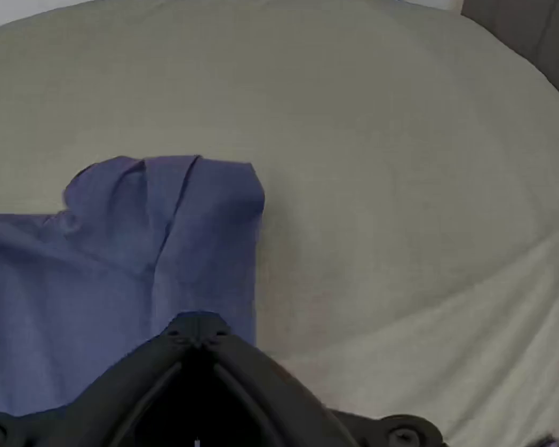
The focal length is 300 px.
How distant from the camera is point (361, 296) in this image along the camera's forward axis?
221 millimetres

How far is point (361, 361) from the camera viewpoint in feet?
0.65

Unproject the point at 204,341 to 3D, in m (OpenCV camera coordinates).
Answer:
(-0.021, 0.036, 0.085)

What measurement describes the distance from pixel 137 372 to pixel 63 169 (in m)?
0.26

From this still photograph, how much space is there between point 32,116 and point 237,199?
316mm

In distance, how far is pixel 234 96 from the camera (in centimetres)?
32.0

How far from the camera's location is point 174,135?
28.0 centimetres

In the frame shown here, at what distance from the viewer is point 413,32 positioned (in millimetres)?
484

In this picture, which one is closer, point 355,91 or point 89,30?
point 355,91

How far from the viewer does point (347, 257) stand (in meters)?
0.23

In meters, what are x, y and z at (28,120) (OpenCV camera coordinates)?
(-0.309, -0.123, 0.270)

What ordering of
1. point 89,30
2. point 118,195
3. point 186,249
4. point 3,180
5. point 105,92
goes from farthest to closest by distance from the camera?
point 89,30 > point 105,92 > point 3,180 > point 118,195 > point 186,249

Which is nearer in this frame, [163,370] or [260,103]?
[163,370]

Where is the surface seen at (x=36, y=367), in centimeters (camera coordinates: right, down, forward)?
(-16.1, 11.2, 15.2)

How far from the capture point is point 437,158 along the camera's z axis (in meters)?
0.30

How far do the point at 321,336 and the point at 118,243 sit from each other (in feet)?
0.50

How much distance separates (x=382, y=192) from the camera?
0.27 metres

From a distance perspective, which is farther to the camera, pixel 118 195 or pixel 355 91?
pixel 355 91

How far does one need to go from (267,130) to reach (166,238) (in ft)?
0.56

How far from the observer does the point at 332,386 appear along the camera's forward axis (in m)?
0.19

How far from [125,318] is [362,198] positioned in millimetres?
211

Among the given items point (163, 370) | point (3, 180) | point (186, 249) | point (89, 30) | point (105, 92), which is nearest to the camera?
point (163, 370)

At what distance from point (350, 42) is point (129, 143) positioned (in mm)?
372
